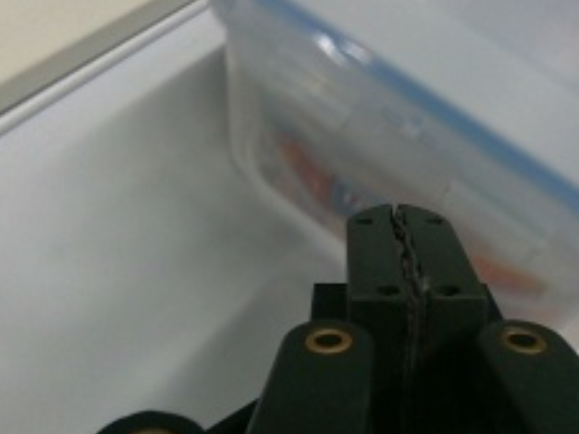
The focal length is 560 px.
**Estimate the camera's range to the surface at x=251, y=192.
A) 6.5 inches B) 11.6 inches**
A

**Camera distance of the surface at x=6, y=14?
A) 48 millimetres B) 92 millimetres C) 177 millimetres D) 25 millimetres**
C

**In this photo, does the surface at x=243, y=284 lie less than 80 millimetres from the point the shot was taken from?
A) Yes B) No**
B

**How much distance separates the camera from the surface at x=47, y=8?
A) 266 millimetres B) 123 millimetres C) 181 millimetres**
C

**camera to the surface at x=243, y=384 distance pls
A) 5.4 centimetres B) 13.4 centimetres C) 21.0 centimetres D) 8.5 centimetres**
B

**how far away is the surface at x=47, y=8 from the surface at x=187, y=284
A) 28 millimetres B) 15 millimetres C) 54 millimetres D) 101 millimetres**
D

